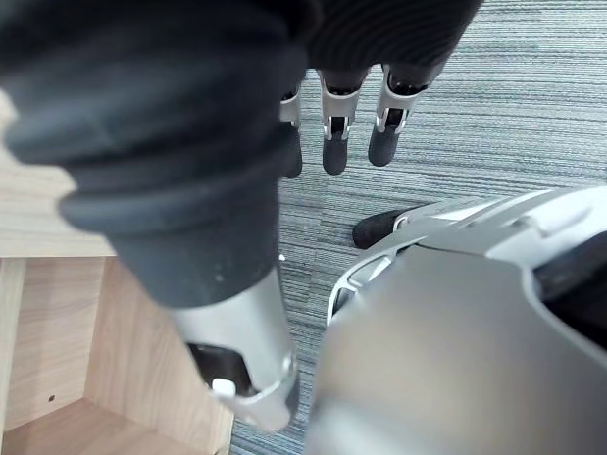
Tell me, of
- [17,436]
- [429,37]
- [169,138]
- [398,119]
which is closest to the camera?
[169,138]

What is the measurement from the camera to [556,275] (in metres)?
0.101

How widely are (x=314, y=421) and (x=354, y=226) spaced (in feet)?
1.713

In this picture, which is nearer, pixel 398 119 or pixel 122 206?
pixel 122 206

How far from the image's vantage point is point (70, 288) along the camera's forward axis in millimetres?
598

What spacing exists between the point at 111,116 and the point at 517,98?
67.7 cm

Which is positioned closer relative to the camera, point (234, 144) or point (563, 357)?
point (234, 144)

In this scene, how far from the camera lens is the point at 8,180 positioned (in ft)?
0.666

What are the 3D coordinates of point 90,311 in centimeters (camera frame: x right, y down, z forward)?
(-47.8, 18.9, 64.8)

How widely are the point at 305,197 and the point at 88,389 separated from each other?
2.154 feet

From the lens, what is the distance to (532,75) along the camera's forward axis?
21.08 inches

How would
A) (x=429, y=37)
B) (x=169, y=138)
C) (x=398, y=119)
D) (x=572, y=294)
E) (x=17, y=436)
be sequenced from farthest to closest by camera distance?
(x=17, y=436)
(x=398, y=119)
(x=572, y=294)
(x=429, y=37)
(x=169, y=138)

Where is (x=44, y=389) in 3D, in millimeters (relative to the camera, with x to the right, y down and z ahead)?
(-518, 325, 563)

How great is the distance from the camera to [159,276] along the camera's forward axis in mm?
56

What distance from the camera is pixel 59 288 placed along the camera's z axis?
1.895ft

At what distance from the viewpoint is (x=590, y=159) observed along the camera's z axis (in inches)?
19.76

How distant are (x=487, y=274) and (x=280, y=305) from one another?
73mm

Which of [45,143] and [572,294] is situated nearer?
[45,143]

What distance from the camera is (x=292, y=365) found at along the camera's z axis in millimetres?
74

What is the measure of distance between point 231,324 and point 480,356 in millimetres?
67

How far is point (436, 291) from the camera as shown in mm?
103

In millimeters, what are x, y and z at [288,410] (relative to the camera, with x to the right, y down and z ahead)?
(-4, 49, 77)

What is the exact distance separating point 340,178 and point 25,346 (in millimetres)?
680
